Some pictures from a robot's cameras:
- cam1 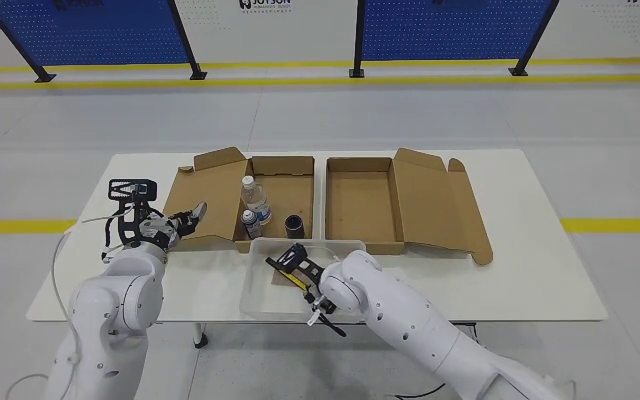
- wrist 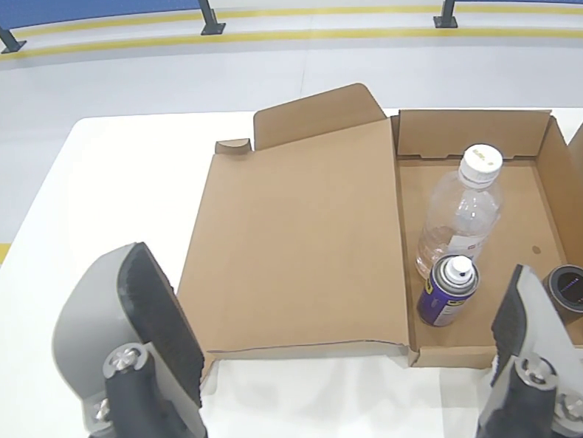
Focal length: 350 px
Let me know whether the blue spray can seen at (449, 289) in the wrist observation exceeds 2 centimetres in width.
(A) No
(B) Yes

B

